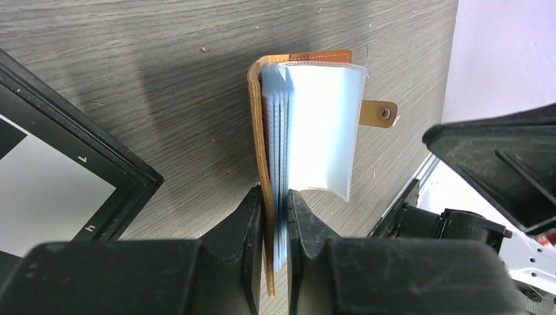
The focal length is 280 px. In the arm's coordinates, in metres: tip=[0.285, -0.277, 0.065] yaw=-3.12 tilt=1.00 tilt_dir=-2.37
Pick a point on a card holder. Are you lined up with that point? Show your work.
Card holder: pixel (379, 111)
Spot straight below the gripper: (213, 173)
Error right in the image: about 0.118 m
Error up in the image: about 0.034 m
Image right, in the arm's axes = (cos(yaw), sin(yaw)) = (cos(-3.12), sin(-3.12)) = (-1.000, -0.022)
Image up, in the arm's axes = (-sin(yaw), cos(yaw)) = (0.022, -1.000)
Move = error right * image right + error up * image up = 0.118 * (-1.000, -0.022) + 0.034 * (0.022, -1.000) = (-0.117, -0.037) m
New position = tip + move = (0.285, -0.277) + (-0.117, -0.037) = (0.168, -0.314) m
Length of the move = sqrt((-0.117)^2 + (-0.037)^2) = 0.123 m
Lined up (within 0.02 m)? 0.123 >= 0.02, so no
